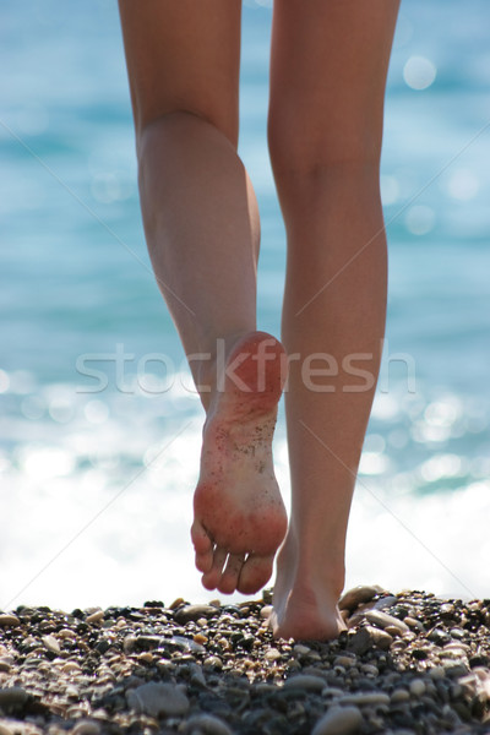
The small white stone at (366, 698) — how long is it? I need it in mm.
=> 40 millimetres
Can u tell how long the gray stone at (158, 700) is
I need it in mm.
=> 52 millimetres
